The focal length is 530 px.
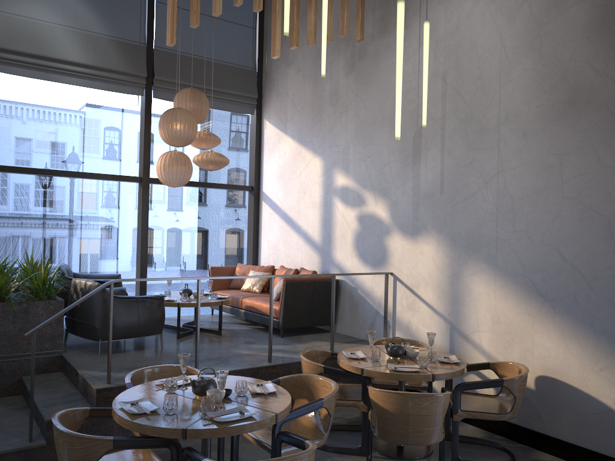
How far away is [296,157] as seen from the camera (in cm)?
784

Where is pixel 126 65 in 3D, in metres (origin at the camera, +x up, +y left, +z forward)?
(2.31, 2.53, 7.45)

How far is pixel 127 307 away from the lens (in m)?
5.41

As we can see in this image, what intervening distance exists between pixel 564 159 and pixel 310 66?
13.7ft

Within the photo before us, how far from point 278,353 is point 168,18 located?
3499 mm

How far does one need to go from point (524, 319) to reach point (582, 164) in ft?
4.65

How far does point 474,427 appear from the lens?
510 cm

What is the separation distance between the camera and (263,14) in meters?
8.73

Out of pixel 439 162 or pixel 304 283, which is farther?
pixel 304 283

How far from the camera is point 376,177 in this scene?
6388 mm

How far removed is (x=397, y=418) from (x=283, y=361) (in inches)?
74.3

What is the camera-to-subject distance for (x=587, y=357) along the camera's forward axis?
4268mm

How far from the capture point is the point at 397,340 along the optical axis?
5.48 meters

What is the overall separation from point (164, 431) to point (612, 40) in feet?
14.0

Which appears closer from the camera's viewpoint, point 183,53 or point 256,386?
point 256,386

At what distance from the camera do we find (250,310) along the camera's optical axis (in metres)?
7.07

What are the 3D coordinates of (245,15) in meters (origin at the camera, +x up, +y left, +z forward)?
(3.47, 1.00, 8.58)

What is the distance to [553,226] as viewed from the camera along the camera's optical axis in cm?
453

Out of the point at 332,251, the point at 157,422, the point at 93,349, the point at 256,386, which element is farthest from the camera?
the point at 332,251

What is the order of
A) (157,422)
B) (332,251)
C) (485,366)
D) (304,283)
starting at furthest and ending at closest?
1. (332,251)
2. (304,283)
3. (485,366)
4. (157,422)

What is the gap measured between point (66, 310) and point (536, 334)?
391 cm

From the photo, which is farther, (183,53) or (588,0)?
(183,53)

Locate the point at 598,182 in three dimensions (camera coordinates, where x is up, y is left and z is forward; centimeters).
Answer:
(38, -231, 423)
